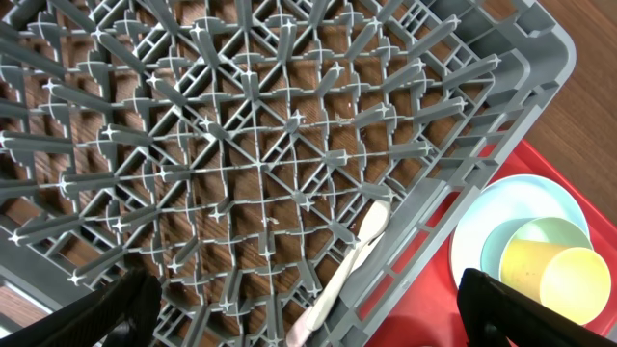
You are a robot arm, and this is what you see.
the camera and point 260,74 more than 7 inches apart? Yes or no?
Yes.
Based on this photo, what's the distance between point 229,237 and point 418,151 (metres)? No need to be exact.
Around 0.21 metres.
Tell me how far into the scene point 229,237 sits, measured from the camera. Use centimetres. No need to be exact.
Around 33 centimetres.
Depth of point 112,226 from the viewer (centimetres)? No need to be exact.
Around 31 centimetres.
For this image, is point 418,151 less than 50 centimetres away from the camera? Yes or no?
Yes.
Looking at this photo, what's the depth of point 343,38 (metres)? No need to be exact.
Around 0.35 metres.
